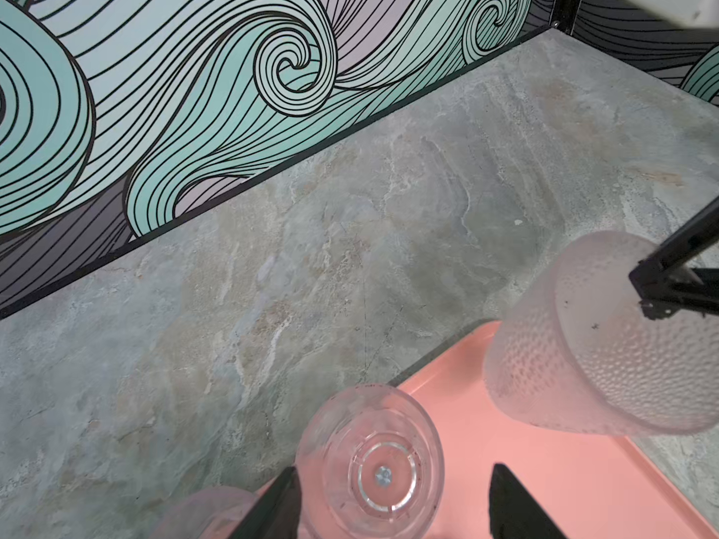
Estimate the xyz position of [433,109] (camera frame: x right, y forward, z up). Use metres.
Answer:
(0.110, 0.483, 0.216)

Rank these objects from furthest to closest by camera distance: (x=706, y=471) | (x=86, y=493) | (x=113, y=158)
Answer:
1. (x=113, y=158)
2. (x=86, y=493)
3. (x=706, y=471)

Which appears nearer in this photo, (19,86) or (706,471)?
(706,471)

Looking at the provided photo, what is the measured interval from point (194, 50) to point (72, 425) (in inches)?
14.66

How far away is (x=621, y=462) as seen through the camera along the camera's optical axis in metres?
0.224

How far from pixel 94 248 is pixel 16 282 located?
0.284 feet

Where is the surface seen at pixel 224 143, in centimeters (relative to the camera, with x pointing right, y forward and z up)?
(-17.2, 46.3, 15.2)

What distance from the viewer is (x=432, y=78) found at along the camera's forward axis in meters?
0.545

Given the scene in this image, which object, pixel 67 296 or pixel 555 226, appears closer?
pixel 555 226

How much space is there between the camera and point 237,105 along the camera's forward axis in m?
0.444

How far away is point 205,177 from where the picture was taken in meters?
0.475

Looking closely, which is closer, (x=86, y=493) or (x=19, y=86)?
(x=86, y=493)

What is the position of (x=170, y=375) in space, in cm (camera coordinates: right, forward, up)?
(-18.1, 34.3, -9.7)

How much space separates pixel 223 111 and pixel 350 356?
32.6 cm

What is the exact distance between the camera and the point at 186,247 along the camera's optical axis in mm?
428

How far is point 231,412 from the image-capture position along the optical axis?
31.0 centimetres

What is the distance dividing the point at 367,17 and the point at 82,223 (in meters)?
0.427

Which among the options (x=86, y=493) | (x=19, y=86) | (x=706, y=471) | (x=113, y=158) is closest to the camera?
(x=706, y=471)

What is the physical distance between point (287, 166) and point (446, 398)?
1.163 feet

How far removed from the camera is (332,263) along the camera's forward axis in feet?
1.230

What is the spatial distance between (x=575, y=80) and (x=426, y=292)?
0.391m

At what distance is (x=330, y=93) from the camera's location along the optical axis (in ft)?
1.598

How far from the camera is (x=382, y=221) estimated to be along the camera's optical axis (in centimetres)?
39.4
